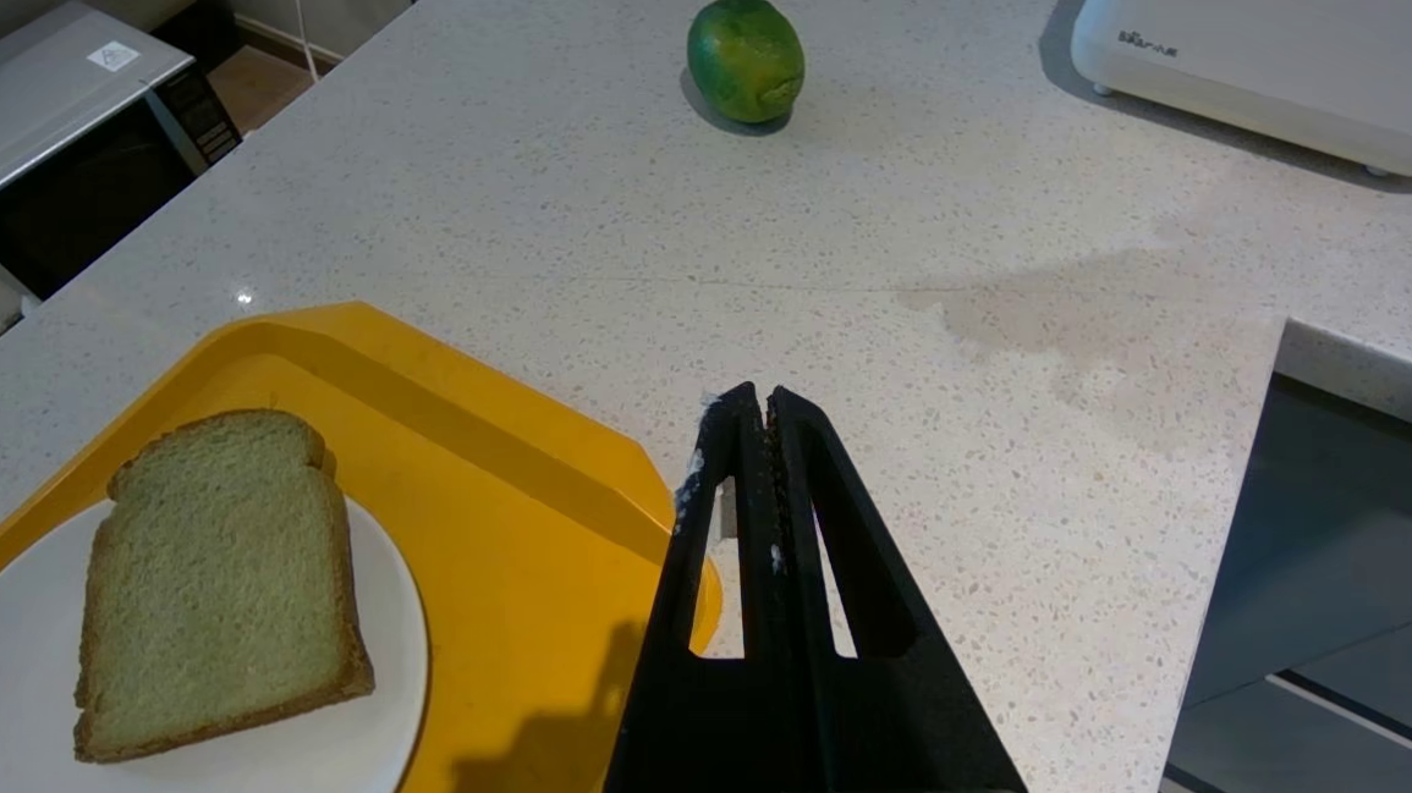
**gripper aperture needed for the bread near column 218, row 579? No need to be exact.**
A gripper closing on the bread near column 218, row 579 needs an opening of about 4 inches.

